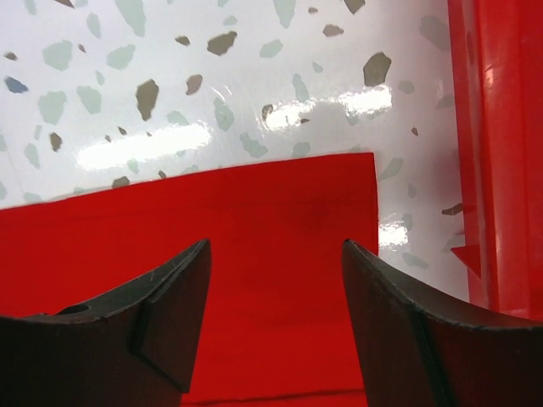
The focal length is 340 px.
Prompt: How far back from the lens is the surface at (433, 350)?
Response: I'd say 6.3 centimetres.

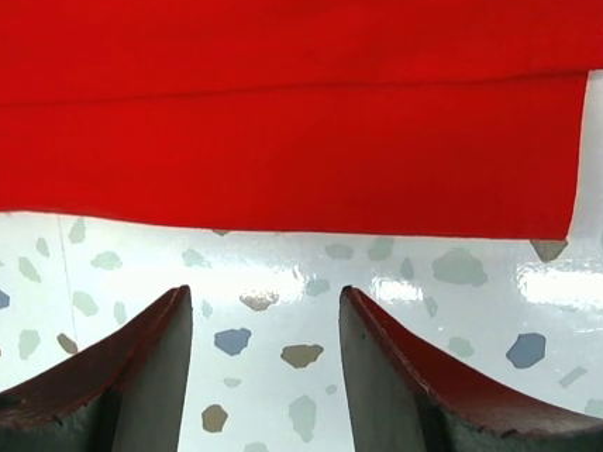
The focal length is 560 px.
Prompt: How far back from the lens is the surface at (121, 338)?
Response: I'd say 10.4 centimetres.

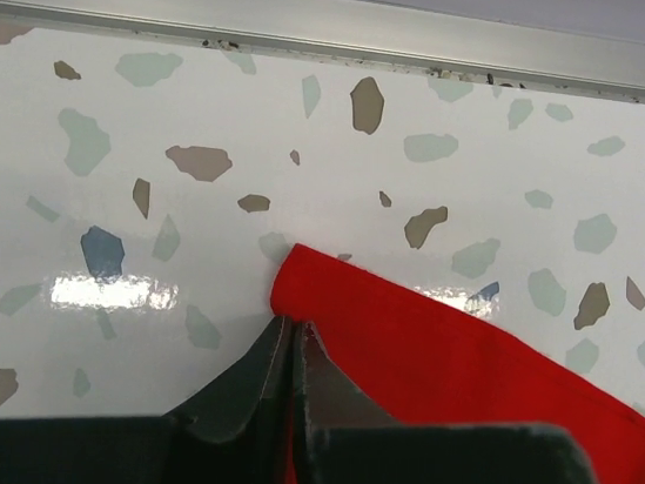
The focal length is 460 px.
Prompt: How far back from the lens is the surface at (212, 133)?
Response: I'd say 15.3 centimetres.

